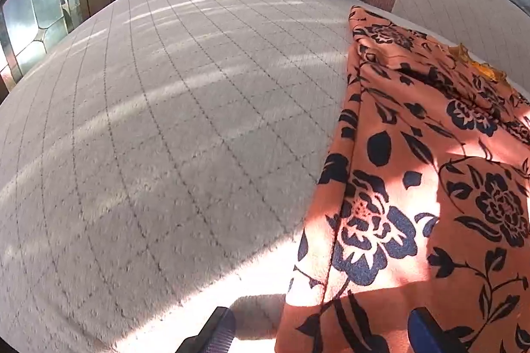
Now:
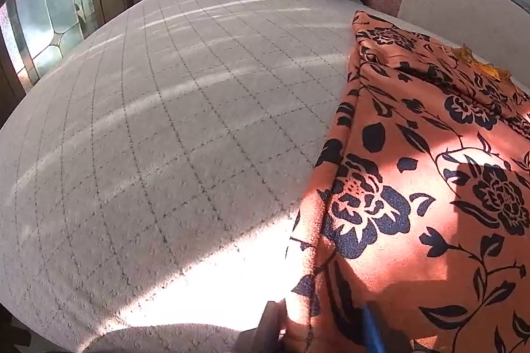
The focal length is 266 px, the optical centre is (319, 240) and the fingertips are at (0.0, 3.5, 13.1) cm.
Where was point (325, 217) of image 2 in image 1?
[334, 247]
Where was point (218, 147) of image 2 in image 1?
[212, 160]
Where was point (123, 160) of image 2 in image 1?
[108, 174]
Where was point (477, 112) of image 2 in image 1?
[478, 118]
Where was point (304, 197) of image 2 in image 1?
[309, 219]
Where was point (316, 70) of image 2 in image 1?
[313, 70]
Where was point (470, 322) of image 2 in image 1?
[477, 340]
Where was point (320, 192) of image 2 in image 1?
[329, 218]
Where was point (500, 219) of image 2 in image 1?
[501, 231]
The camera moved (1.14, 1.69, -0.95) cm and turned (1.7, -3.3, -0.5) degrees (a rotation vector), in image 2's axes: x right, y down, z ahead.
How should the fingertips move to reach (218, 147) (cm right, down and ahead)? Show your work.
Same point in image 1: (212, 160)
Lens distortion: too large to triangulate
Depth ≈ 15.9 cm
Right of the camera ≈ -6.6 cm
Down from the camera ≈ -6.1 cm
From the fingertips = (right, down, depth) − fingertips = (-6.6, -6.1, 15.9) − (0.0, 3.5, 13.1) = (-6.6, -9.6, 2.8) cm
Is that point where the fingertips would close? no
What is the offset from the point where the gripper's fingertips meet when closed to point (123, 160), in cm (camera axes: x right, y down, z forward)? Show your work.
Same point in image 1: (108, 174)
Lens distortion: too large to triangulate
Depth ≈ 14.3 cm
Right of the camera ≈ -13.7 cm
Down from the camera ≈ -5.6 cm
From the fingertips = (right, down, depth) − fingertips = (-13.7, -5.6, 14.3) − (0.0, 3.5, 13.1) = (-13.7, -9.1, 1.2) cm
Is that point where the fingertips would close? no
